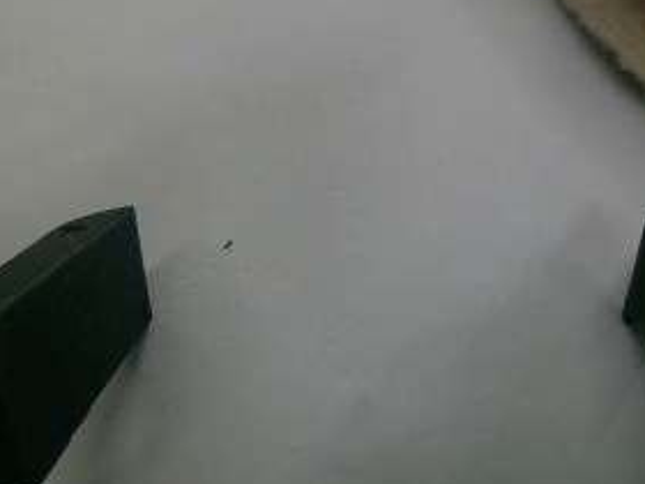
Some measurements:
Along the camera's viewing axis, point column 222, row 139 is 11 cm out.
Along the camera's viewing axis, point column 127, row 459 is 9 cm out.
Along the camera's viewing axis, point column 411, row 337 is 9 cm out.
